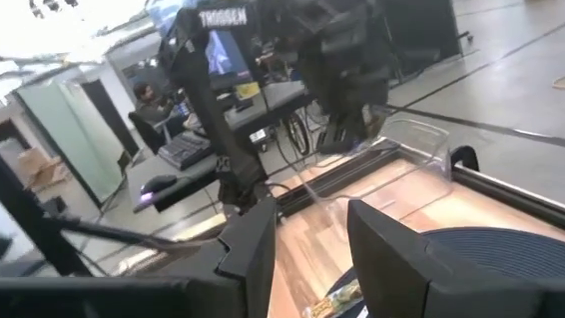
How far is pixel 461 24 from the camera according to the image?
4.94 metres

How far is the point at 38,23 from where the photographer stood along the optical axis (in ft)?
12.62

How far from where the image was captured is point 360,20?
1.284ft

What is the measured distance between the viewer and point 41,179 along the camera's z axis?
424.2 cm

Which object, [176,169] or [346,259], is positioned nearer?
[346,259]

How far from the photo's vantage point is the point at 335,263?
21.24 inches

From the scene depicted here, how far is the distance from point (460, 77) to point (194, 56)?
12.093ft

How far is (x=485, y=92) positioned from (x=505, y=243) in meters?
3.04

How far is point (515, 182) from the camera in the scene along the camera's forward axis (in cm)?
178.3

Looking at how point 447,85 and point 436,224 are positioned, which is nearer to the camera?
point 436,224

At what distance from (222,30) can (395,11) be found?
4004 mm

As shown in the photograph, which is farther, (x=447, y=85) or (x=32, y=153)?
(x=32, y=153)

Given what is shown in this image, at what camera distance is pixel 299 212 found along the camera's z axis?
0.72 meters

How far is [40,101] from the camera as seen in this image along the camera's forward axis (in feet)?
12.03

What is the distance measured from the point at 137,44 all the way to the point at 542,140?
14.382 feet

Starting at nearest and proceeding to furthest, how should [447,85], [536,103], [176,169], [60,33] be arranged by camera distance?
[176,169], [536,103], [447,85], [60,33]

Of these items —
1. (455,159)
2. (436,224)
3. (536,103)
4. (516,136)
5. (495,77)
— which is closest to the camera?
(436,224)

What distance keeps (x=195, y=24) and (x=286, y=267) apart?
43.5 cm

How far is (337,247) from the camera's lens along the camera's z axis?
0.57m

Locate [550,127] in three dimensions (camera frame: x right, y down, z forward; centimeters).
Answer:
(175.2, -20.6, 210.2)

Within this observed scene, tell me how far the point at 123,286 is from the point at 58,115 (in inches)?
184.68

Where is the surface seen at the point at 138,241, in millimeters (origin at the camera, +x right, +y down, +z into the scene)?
(-291, 166, 655)

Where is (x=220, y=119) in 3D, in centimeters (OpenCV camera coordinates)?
(-12.1, -7.6, 62.9)
